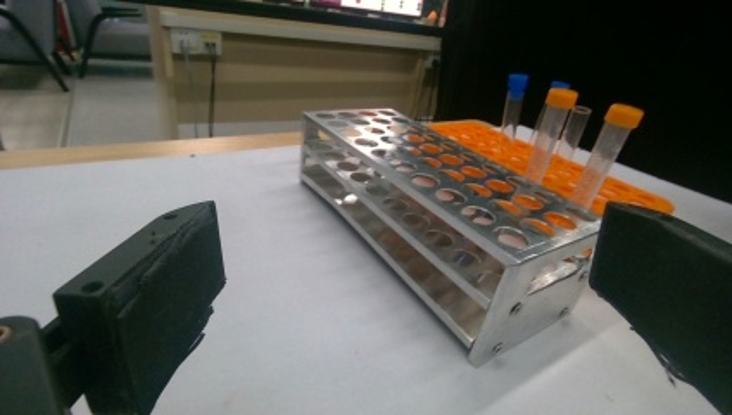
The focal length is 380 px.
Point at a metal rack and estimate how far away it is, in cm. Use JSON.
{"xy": [441, 215], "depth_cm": 21.3}
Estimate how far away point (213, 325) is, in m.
0.211
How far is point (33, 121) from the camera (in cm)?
206.4
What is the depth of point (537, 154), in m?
0.321
